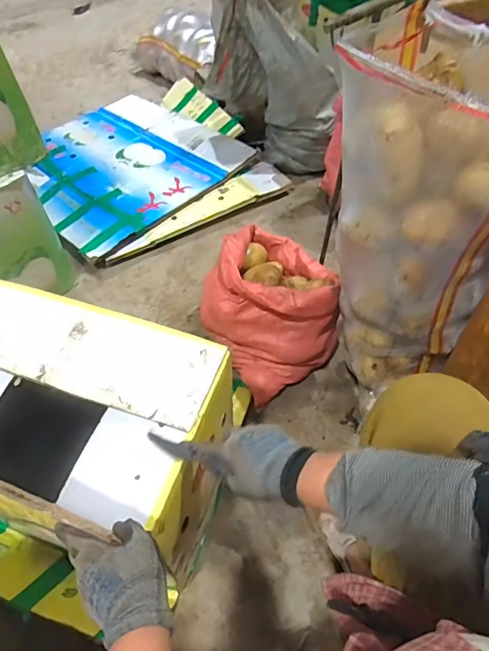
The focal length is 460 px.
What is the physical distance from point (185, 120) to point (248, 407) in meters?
1.148

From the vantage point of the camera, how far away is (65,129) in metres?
1.711

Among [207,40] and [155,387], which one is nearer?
[155,387]

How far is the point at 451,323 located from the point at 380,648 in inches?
21.12

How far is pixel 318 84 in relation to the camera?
4.492ft

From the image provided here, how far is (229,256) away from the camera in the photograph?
0.925 metres

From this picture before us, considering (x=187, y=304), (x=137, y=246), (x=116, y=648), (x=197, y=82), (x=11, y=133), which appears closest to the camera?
(x=116, y=648)

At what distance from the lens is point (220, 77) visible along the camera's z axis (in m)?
1.402

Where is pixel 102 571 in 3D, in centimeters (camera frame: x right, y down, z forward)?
(-13.0, 22.4, 41.3)

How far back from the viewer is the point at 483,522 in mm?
356

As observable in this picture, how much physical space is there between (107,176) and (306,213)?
64.8 centimetres

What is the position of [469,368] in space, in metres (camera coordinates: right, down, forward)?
(0.336, 0.065, 0.685)

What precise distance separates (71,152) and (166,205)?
18.57 inches

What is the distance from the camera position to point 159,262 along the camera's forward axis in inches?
52.74

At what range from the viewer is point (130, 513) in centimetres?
54.2

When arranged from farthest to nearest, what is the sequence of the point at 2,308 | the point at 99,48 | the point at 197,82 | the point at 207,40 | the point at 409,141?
the point at 99,48, the point at 207,40, the point at 197,82, the point at 2,308, the point at 409,141

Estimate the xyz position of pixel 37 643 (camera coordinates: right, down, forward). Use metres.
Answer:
(-0.343, 0.528, 0.746)

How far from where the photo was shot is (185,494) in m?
0.612

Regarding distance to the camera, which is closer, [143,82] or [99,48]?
[143,82]

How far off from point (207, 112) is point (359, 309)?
115.6 centimetres

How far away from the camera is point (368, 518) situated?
0.417 m

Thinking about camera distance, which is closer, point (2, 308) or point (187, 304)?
point (2, 308)

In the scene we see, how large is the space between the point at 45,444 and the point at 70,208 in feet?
3.199
